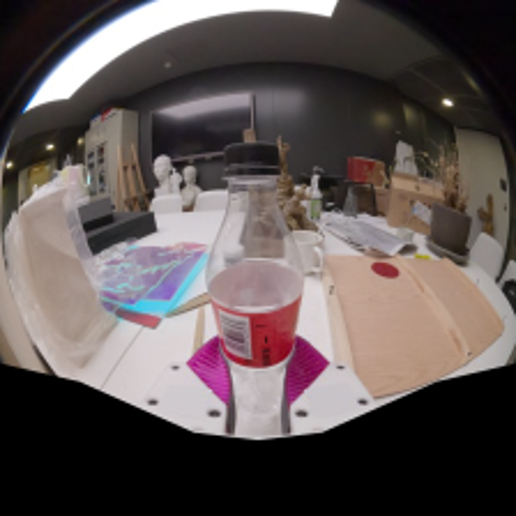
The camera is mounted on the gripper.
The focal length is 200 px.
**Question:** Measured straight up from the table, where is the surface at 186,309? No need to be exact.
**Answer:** approximately 0 centimeters

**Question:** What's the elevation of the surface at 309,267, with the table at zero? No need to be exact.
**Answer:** approximately 3 centimeters

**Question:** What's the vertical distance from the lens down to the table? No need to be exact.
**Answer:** approximately 25 centimeters

